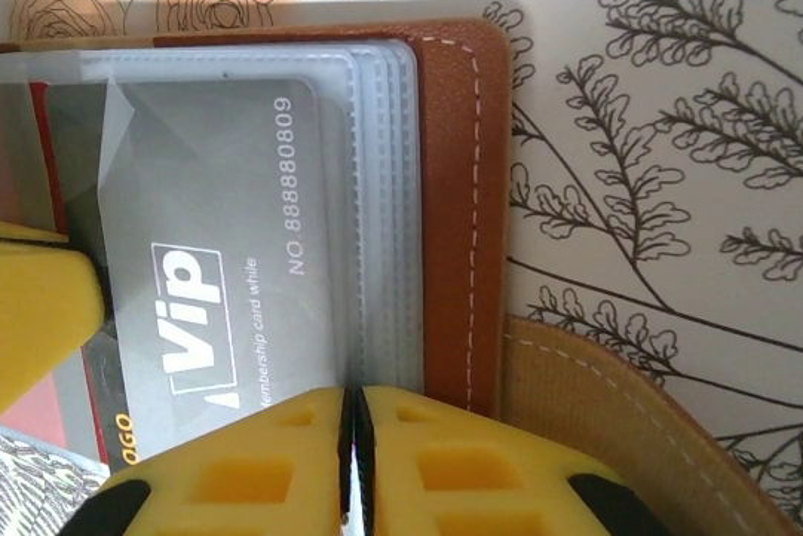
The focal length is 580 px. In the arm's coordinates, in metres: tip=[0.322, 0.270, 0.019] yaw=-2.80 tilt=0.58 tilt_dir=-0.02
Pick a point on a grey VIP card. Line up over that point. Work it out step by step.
Grey VIP card: pixel (227, 238)
Where the gripper would land: (376, 391)
Gap right in the picture ≈ -0.019 m
Gap up in the picture ≈ 0.028 m
Picture right, in the arm's axes = (cos(yaw), sin(yaw)) = (cos(-2.80), sin(-2.80)) = (-0.942, -0.335)
Picture up, in the arm's axes = (-sin(yaw), cos(yaw)) = (0.335, -0.942)
Move = gap right × picture right + gap up × picture up = -0.019 × (-0.942, -0.335) + 0.028 × (0.335, -0.942) = (0.027, -0.020) m
Goal = tip + move = (0.322, 0.270) + (0.027, -0.020) = (0.349, 0.250) m
Length of the move = √(0.027² + (-0.020)²) = 0.034 m
Already lined up (within 0.02 m)? 0.034 ≥ 0.02, so no
